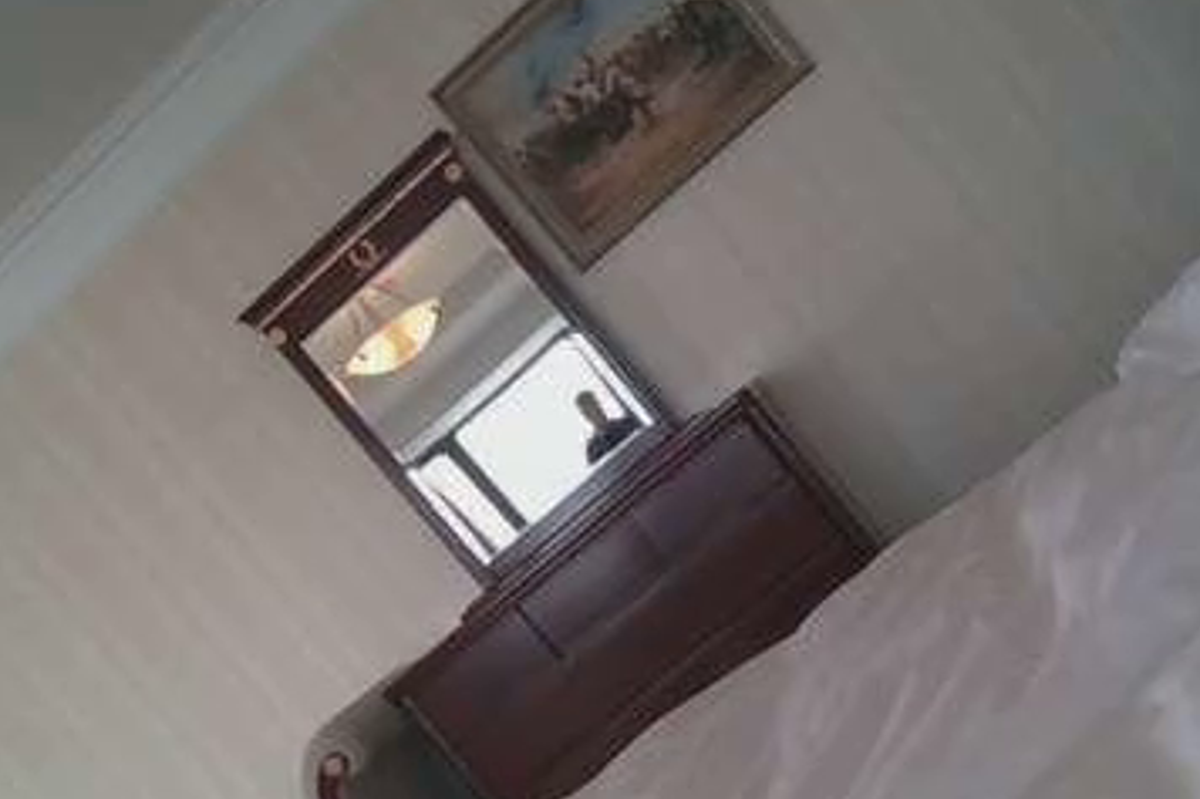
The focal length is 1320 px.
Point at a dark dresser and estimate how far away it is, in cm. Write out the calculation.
Position in the image: (699, 554)
Opposite edges: (446, 754), (810, 465)
Apparent size = √((810 − 446)² + (754 − 465)²) = 465 px
Physical size ≈ 113.9 cm
Depth = focal length × physical size / apparent size = 1320 × 113.9 / 465 = 323.3 cm
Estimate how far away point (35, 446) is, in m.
3.685
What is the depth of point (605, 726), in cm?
318.7
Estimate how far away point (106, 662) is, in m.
3.778
